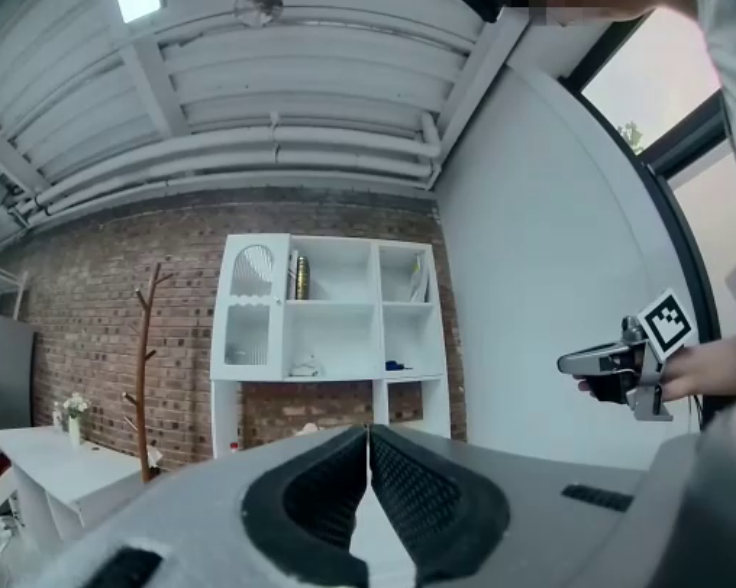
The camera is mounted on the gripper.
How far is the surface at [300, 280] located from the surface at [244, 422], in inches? Somewhere around 31.4 inches.
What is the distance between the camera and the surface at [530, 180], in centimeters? It's 84.8 centimeters away.
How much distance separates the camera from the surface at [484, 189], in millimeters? The surface at [484, 189] sits about 1163 millimeters away.
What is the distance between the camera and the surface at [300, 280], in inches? I'd estimate 37.8 inches.
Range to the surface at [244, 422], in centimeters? The depth is 92.3 centimeters.
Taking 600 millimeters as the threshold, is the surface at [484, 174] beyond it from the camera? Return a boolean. True
